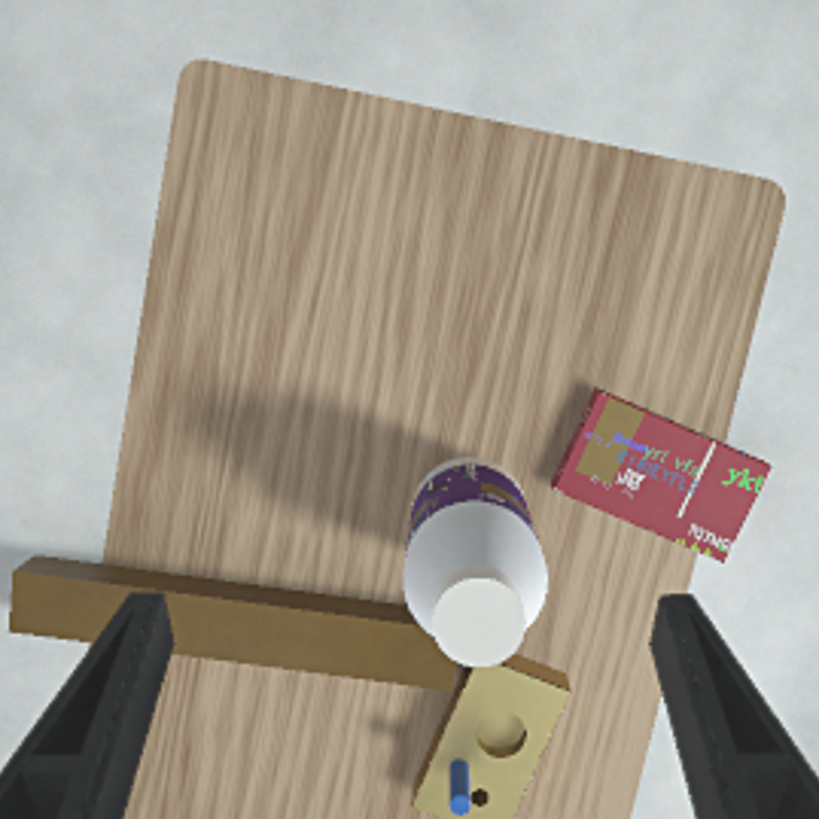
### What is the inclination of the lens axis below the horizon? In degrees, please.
80°

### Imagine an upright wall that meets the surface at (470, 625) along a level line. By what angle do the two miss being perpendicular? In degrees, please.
0°

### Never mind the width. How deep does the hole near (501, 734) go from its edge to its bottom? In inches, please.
0.3 inches

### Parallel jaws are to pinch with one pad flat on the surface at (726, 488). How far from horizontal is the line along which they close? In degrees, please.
90°

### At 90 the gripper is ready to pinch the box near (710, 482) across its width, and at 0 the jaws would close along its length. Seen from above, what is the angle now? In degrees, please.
23°

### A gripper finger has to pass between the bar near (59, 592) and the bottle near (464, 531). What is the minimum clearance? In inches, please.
0.8 inches

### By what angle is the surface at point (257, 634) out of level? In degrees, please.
0°

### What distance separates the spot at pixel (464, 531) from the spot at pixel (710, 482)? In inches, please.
5.5 inches

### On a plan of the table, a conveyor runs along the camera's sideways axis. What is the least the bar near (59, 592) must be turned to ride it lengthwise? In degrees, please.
8°

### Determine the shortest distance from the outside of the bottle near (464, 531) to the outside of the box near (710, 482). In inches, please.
0.5 inches

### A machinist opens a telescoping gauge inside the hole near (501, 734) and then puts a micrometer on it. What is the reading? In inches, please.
0.9 inches

